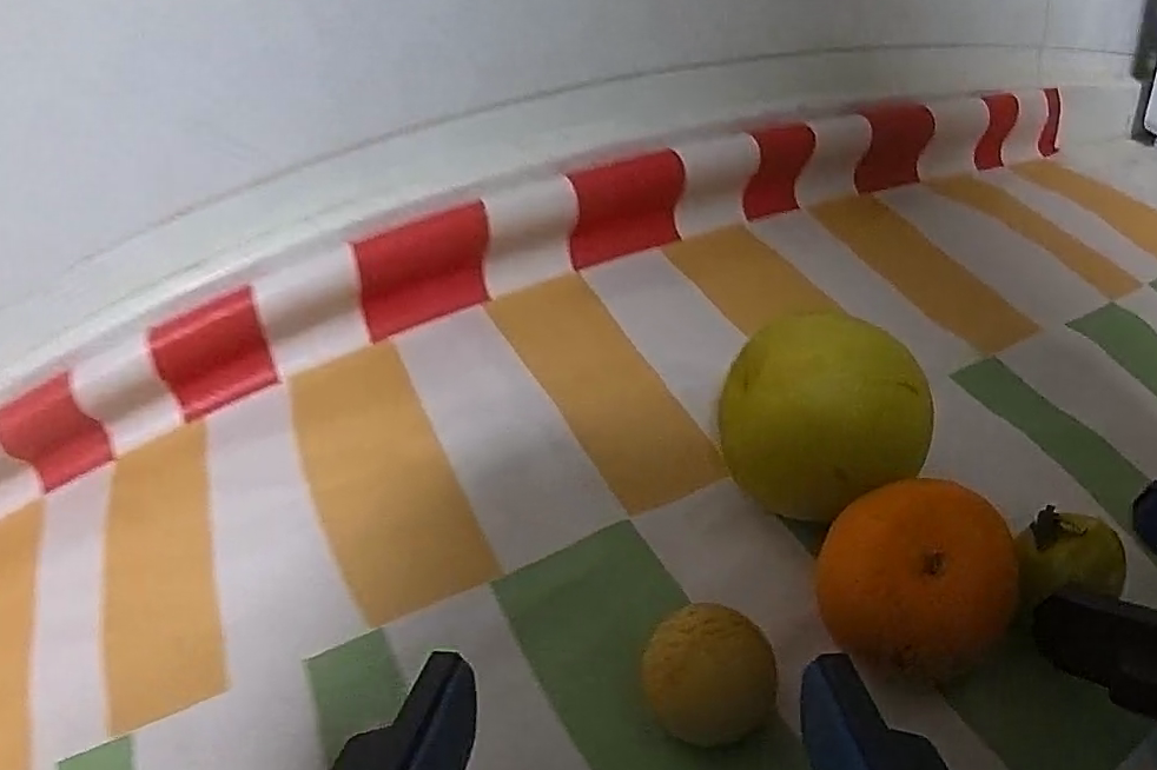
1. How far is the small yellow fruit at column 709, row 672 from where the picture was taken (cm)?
12.5cm
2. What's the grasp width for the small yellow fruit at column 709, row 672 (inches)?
1.0in
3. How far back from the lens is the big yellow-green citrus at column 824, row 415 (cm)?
14.3cm
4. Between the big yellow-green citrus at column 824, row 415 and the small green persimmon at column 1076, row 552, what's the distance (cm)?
6.3cm
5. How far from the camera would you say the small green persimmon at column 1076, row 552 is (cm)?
13.2cm
